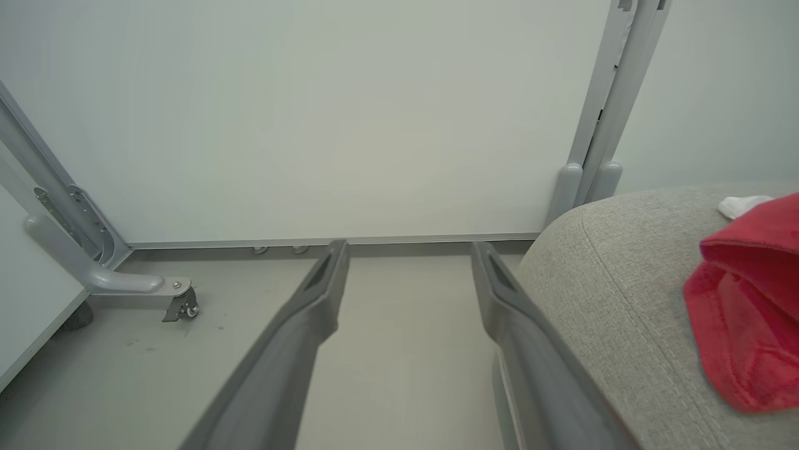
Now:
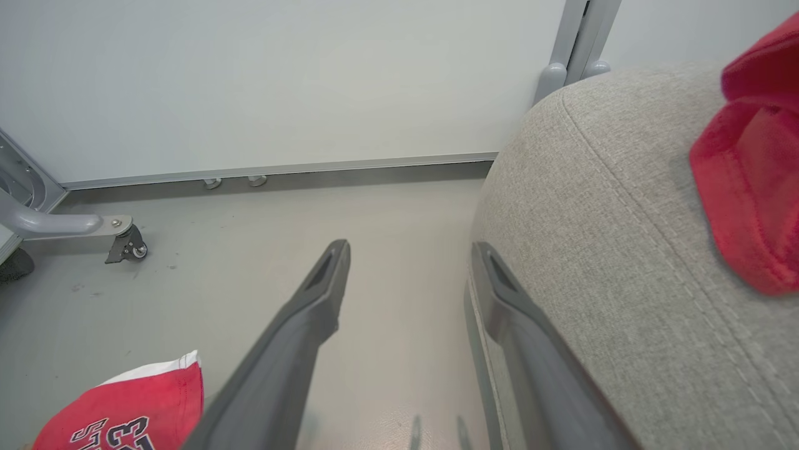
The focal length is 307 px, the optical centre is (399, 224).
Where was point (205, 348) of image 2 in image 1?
hidden
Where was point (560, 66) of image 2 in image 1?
[577, 165]
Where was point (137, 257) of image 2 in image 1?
[189, 316]
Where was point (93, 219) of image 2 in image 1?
[157, 279]
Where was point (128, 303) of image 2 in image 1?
[177, 360]
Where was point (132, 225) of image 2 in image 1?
[190, 287]
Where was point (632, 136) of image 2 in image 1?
[639, 266]
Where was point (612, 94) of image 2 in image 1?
[622, 224]
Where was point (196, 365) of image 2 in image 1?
hidden
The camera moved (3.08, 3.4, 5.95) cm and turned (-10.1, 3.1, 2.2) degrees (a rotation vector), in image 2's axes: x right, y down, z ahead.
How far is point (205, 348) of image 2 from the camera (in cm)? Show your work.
In image 1: hidden, so can't triangulate
Depth by eye ≈ 44.5 cm
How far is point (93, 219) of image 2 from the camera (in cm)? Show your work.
In image 1: (157, 279)
Lens distortion: too large to triangulate
Depth by eye ≈ 51.7 cm
